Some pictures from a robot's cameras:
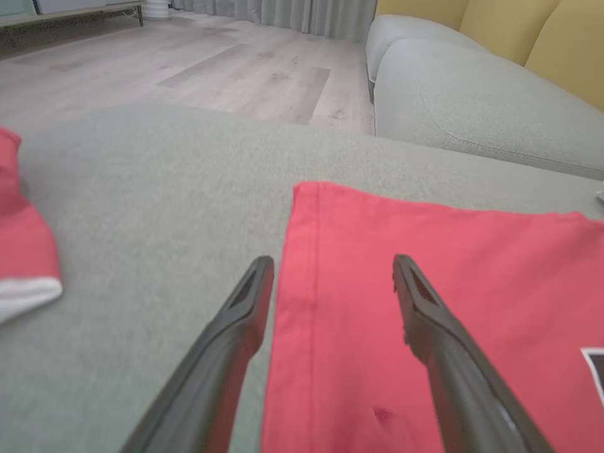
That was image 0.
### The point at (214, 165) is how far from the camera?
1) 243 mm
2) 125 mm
1

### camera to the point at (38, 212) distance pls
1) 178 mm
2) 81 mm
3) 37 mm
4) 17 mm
1

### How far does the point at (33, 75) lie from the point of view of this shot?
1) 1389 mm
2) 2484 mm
1

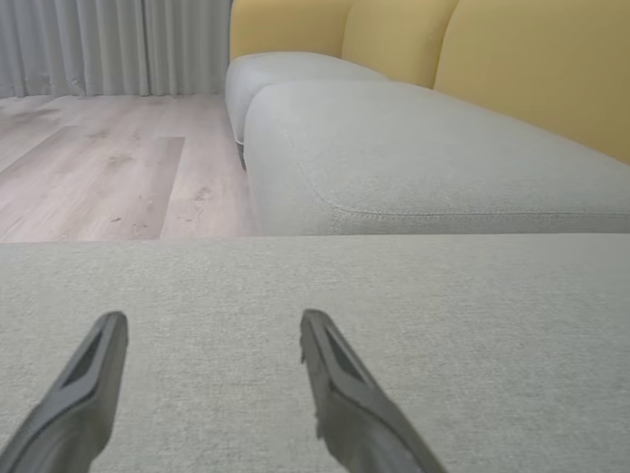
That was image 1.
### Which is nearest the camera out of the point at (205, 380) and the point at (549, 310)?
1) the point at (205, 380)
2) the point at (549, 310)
1

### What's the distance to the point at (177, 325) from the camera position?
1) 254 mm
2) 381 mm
1

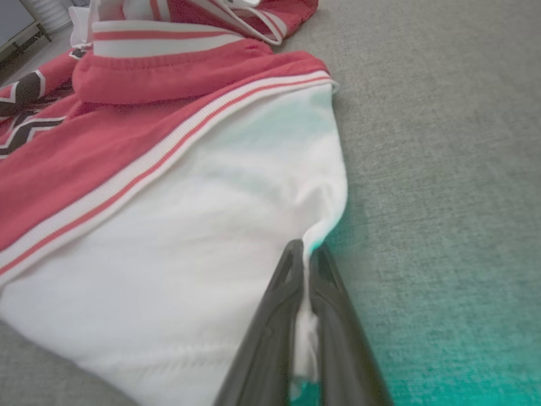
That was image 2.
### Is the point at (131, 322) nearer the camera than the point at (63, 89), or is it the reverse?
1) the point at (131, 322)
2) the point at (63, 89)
1

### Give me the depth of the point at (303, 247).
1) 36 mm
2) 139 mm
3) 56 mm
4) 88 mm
4

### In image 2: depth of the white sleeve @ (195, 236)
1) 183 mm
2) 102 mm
2

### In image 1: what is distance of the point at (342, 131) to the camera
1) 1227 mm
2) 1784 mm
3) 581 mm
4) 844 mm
4

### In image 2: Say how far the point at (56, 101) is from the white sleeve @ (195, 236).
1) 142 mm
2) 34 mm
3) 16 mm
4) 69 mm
1

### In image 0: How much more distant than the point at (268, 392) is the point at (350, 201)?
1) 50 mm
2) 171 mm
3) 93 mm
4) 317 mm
3

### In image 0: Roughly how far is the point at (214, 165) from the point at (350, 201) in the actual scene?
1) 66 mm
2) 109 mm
2

